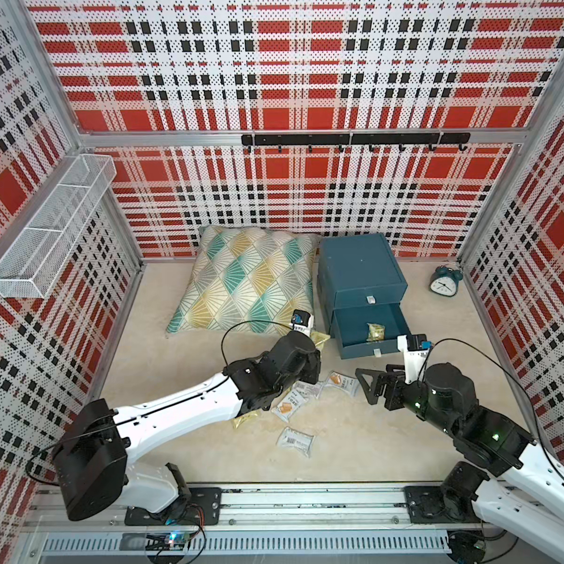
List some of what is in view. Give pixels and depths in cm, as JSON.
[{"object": "teal alarm clock", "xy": [444, 280], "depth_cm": 109.9}]
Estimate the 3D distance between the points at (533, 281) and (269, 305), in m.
0.722
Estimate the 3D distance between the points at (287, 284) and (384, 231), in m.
0.464
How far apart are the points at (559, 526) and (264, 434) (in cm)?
57.9
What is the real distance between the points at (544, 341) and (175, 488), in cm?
94.7
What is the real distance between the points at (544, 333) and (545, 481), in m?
0.546
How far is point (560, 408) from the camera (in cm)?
84.6
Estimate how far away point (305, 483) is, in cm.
78.8
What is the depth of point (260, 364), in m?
0.616
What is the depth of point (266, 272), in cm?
98.6
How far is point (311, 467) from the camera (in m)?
0.801
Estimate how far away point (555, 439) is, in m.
0.866
